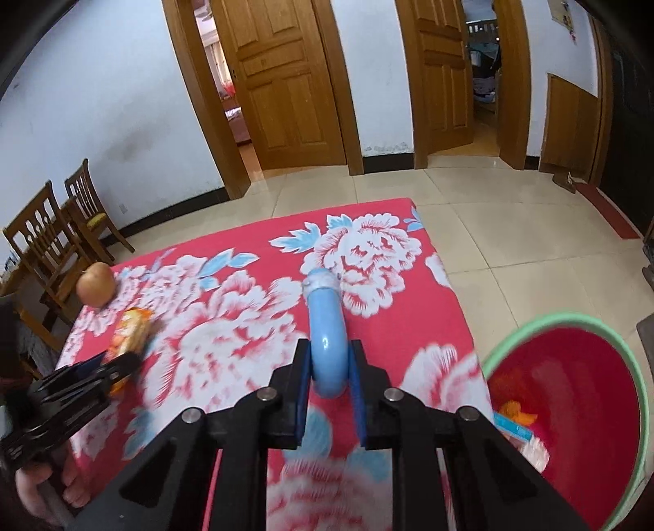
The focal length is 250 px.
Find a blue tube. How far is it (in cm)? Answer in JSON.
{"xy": [321, 286], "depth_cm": 15.0}
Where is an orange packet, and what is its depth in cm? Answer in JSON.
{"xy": [130, 336], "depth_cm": 17.8}
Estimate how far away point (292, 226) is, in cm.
28.7
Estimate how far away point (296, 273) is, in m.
0.23
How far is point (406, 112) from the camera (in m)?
1.24
